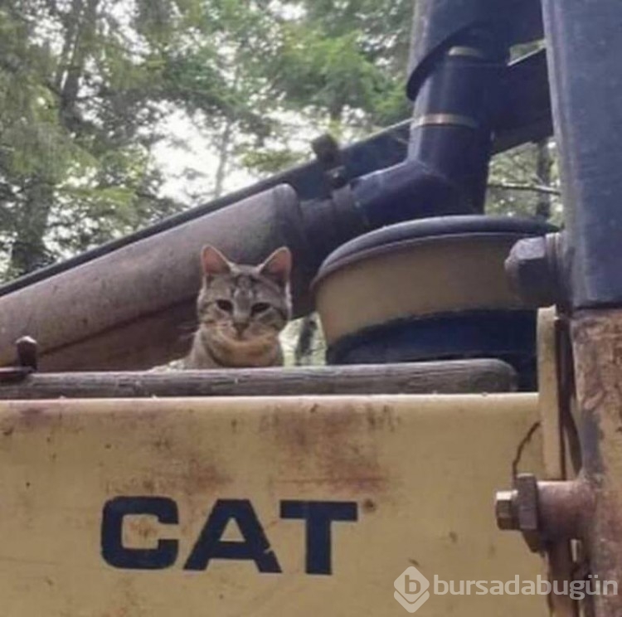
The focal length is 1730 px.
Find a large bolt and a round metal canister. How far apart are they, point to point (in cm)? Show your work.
Large bolt: pixel (536, 270), depth ≈ 139.5 cm
Round metal canister: pixel (429, 293), depth ≈ 212.3 cm
Difference in the image plane ≈ 3.9 cm
Depth difference = 212.3 - 139.5 = 72.8 cm
Straight-line distance = sqrt(difference in the image plane^2 + depth difference^2) = sqrt(3.9^2 + 72.8^2) = 72.9 cm
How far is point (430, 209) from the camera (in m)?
2.655
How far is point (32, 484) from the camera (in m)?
1.748
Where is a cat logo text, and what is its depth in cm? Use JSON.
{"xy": [216, 531], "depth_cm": 167.3}
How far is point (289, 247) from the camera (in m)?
2.857
